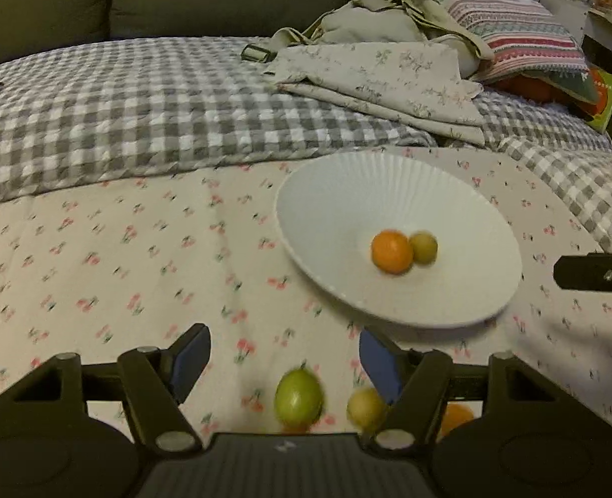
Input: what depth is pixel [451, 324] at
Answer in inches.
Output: 8.8 in.
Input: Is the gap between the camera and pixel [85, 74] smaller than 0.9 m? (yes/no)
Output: Yes.
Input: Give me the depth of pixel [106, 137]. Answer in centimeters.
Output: 34.6 cm.
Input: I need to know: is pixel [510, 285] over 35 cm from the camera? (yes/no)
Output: No.
